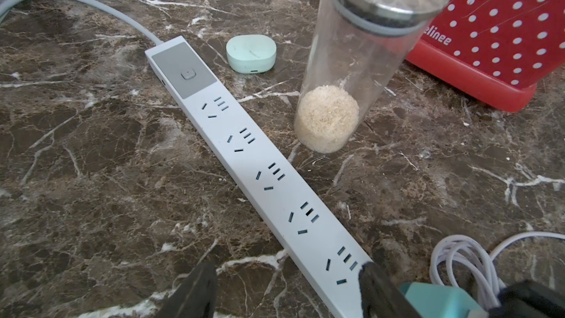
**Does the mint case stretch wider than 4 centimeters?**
yes

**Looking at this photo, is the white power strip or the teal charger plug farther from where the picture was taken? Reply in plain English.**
My answer is the white power strip.

